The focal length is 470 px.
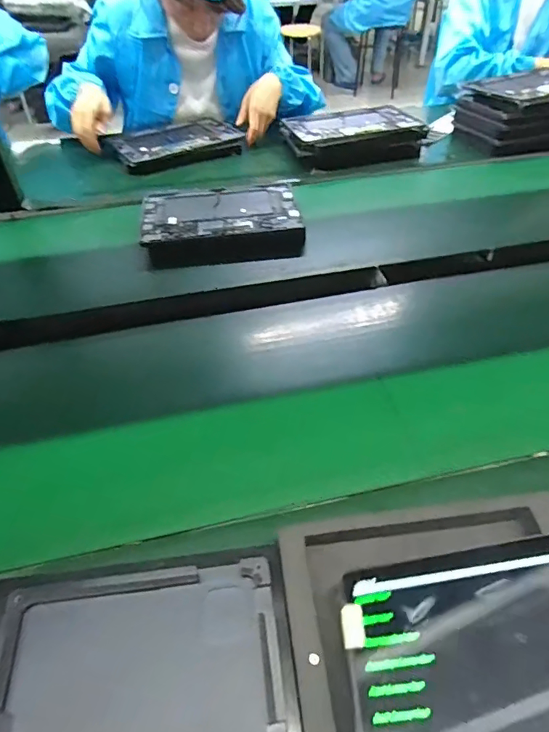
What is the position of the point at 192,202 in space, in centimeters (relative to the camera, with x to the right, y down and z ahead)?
(-14.1, -28.3, 81.8)

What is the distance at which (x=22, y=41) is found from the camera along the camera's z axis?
1.12m

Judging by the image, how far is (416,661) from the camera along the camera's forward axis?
29.2 centimetres

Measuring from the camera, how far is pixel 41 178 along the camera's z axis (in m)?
1.26

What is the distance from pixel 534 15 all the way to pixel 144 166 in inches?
46.81

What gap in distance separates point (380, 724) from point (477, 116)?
1.12 metres

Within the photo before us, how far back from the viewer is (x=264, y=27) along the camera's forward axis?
3.632 ft

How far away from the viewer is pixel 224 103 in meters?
1.15

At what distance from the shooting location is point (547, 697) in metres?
0.26

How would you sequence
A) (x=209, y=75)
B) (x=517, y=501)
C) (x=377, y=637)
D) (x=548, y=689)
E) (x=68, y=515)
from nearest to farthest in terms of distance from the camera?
1. (x=548, y=689)
2. (x=377, y=637)
3. (x=517, y=501)
4. (x=68, y=515)
5. (x=209, y=75)

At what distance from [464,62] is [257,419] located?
47.97 inches

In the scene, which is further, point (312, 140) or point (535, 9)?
point (535, 9)

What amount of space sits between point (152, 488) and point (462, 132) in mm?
1023

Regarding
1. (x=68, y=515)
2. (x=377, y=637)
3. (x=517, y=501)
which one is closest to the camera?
(x=377, y=637)

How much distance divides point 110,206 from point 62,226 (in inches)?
3.87

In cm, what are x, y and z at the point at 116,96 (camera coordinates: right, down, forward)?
(-38.3, -65.2, 114.8)

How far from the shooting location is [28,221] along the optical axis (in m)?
0.87

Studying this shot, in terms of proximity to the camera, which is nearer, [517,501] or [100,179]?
[517,501]

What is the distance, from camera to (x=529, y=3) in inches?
50.67

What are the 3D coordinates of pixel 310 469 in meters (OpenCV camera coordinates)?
(0.038, 0.109, 0.498)

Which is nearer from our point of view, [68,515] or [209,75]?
[68,515]

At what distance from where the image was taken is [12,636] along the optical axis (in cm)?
32.8

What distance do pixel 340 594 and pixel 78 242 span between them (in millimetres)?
835
